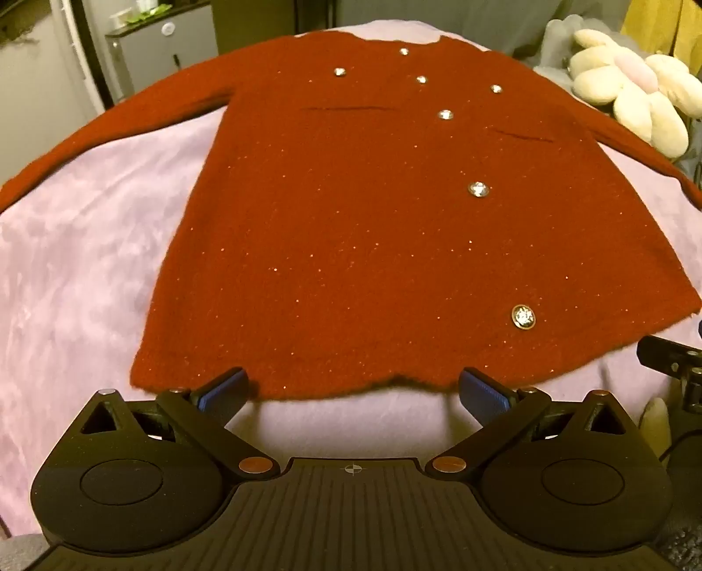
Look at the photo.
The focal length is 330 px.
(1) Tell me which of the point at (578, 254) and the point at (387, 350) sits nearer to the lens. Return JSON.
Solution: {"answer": "point at (387, 350)"}
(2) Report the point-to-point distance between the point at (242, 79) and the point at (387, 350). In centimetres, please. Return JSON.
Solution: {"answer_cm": 34.6}
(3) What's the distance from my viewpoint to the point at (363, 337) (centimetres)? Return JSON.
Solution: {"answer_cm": 17.9}
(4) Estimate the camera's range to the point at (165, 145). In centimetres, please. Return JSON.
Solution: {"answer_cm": 27.2}
